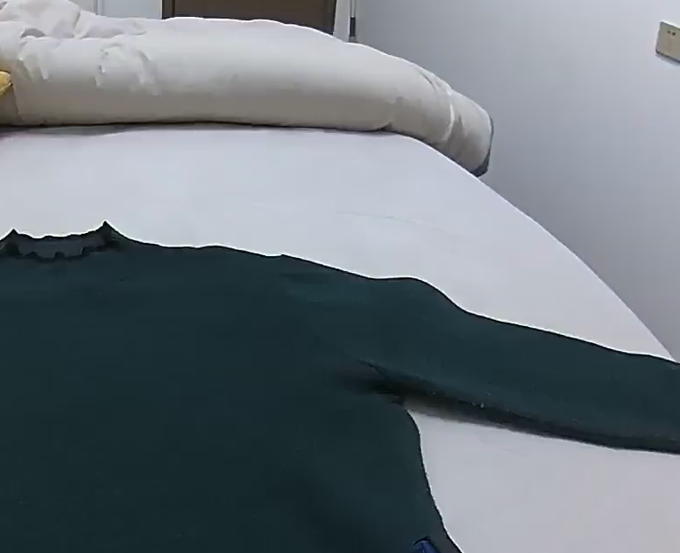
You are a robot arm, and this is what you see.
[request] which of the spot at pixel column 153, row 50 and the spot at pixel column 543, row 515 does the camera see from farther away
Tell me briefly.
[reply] The more distant is the spot at pixel column 153, row 50.
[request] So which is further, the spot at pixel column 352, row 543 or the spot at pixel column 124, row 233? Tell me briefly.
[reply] the spot at pixel column 124, row 233
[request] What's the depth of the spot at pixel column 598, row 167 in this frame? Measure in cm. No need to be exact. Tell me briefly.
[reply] That's 136 cm.
